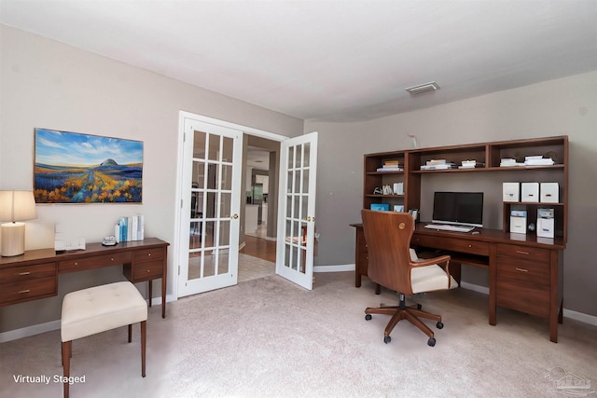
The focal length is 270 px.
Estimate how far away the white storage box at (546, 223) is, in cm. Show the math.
Opposite edges: (545, 208), (545, 237)
True size: about 29.4 cm
Size in pixels = 237 - 208 = 29 px
Distance from the camera = focal length * true size / size in pixels = 270 * 29.4 / 29 = 273.7 cm
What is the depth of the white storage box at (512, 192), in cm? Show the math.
Opposite edges: (511, 182), (511, 202)
True size: about 21.5 cm
Size in pixels = 202 - 182 = 20 px
Distance from the camera = focal length * true size / size in pixels = 270 * 21.5 / 20 = 290.2 cm
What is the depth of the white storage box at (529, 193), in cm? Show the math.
Opposite edges: (530, 182), (530, 202)
True size: about 20.9 cm
Size in pixels = 202 - 182 = 20 px
Distance from the camera = focal length * true size / size in pixels = 270 * 20.9 / 20 = 282.1 cm
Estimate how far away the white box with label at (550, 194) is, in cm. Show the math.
Opposite edges: (549, 182), (549, 203)
True size: about 20.6 cm
Size in pixels = 203 - 182 = 21 px
Distance from the camera = focal length * true size / size in pixels = 270 * 20.6 / 21 = 264.9 cm
